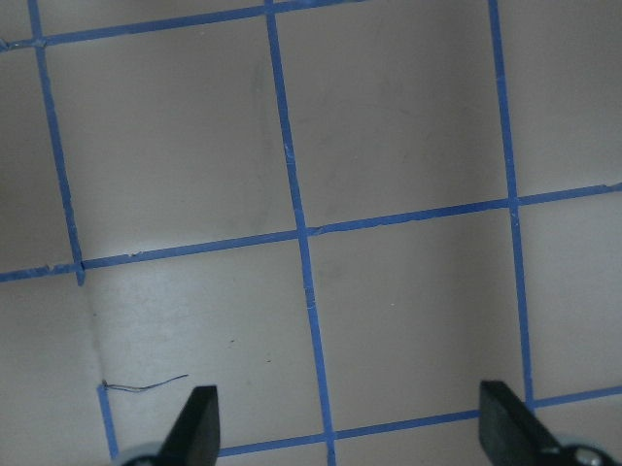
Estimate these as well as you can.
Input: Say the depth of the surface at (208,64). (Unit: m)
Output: About 0.474 metres.
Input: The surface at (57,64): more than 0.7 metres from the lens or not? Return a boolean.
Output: False
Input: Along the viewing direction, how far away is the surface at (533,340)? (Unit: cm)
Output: Roughly 51.9 centimetres from the viewpoint.
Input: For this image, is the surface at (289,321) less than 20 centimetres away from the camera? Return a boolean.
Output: False
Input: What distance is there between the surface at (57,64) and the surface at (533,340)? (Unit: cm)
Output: My estimate is 60.4 centimetres.
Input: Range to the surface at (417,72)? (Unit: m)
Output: 0.483 metres from the camera.
